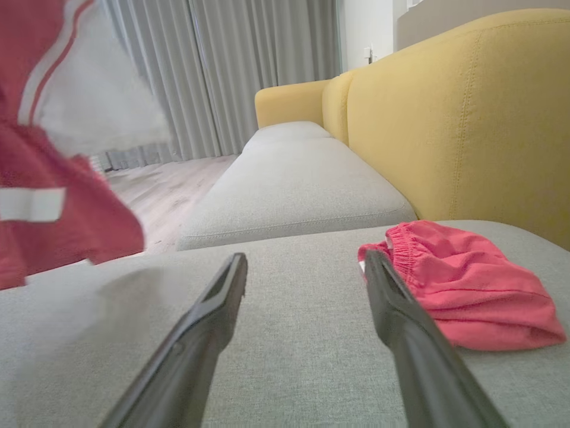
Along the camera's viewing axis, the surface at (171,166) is 358 cm out.
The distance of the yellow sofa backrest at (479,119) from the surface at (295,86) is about 251 cm.
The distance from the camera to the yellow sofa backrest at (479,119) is 49 cm.
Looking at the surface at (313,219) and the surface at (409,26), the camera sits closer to the surface at (313,219).
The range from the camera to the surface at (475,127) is 50 cm.
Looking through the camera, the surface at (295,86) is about 279 cm away.
